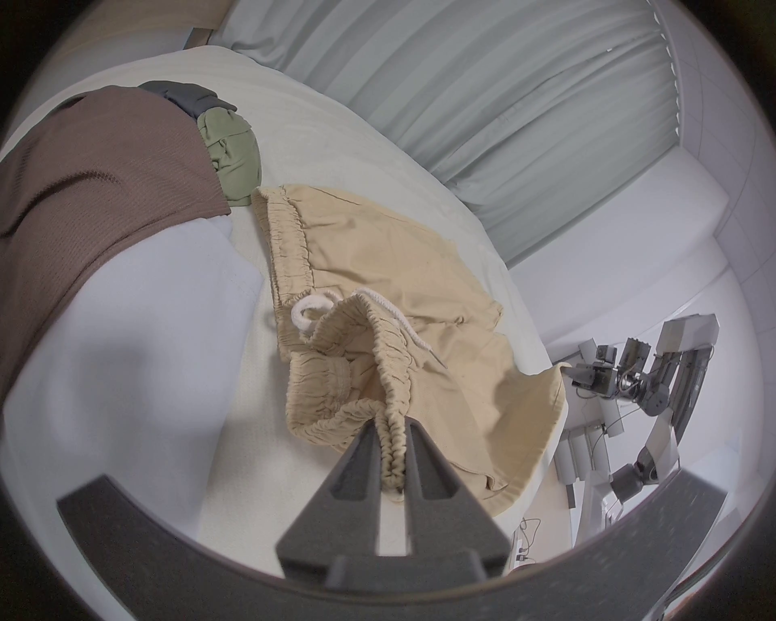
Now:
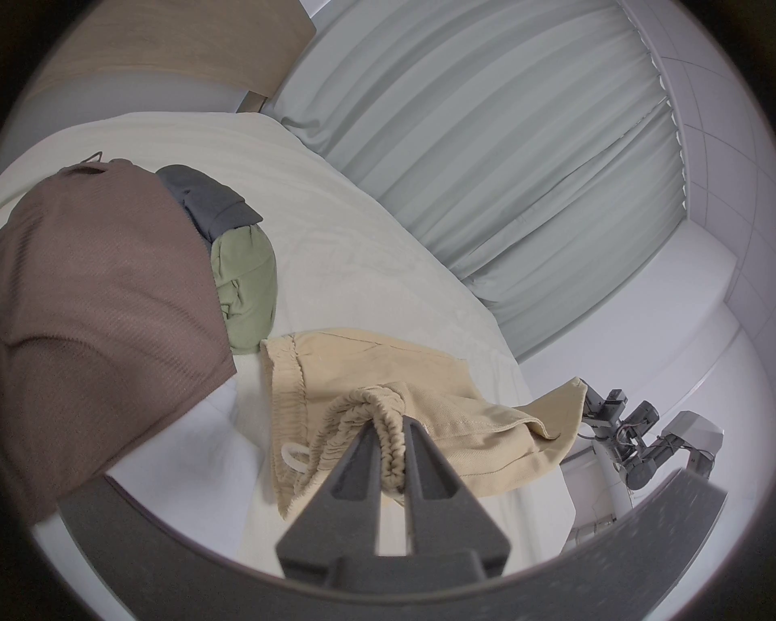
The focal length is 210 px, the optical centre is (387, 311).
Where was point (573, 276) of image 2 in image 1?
[559, 181]
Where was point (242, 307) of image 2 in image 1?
[230, 160]
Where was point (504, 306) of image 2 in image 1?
[489, 210]
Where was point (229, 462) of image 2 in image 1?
[227, 274]
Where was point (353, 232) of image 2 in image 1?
[325, 127]
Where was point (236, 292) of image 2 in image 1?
[223, 150]
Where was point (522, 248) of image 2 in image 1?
[505, 148]
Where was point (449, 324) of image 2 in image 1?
[434, 212]
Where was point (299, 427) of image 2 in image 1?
[300, 248]
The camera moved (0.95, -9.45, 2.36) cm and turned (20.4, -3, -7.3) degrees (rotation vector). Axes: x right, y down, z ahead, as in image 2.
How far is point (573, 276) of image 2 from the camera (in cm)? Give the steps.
In image 1: (559, 181)
Lens distortion: too large to triangulate
Depth by eye ≈ 131.6 cm
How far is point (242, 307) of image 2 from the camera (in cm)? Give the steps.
In image 1: (230, 160)
Lens distortion: too large to triangulate
Depth by eye ≈ 16.6 cm
